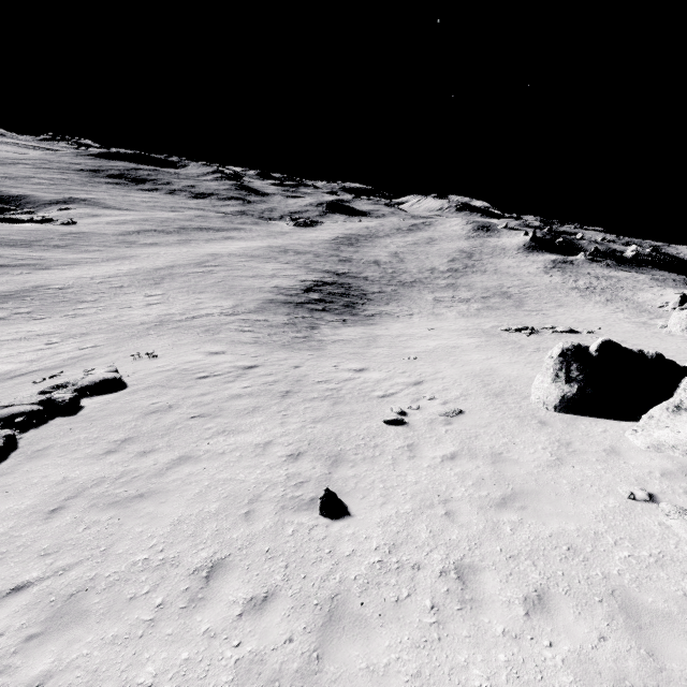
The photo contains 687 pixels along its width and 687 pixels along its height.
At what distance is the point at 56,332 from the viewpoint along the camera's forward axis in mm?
24328

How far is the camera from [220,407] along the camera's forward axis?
12.4 metres

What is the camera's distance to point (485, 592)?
536 cm

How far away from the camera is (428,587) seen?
5.50m

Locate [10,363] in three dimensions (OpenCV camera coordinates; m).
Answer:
(-19.24, 1.15, 19.83)

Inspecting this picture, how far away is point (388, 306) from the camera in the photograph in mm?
41531

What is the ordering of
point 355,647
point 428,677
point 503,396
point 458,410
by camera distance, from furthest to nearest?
point 503,396
point 458,410
point 355,647
point 428,677

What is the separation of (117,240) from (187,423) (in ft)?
244

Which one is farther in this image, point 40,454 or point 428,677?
point 40,454

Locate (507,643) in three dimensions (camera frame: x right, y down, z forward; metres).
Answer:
(2.20, 4.03, 4.62)

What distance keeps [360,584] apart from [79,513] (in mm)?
6091

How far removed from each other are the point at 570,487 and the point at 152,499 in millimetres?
9337

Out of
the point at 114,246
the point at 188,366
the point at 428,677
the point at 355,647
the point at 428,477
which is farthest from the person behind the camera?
the point at 114,246

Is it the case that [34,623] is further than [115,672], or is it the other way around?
[34,623]

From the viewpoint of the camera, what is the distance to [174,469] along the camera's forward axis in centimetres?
877

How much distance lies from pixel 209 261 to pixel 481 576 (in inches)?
1997

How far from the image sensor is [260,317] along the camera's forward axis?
27.2 metres

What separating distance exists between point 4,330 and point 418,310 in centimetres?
3732

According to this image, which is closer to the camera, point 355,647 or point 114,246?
point 355,647

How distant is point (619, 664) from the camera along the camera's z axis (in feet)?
14.0

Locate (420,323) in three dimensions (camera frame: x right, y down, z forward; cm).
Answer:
(765, -198, 3422)

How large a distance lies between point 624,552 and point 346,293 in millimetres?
38561

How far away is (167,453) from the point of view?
374 inches
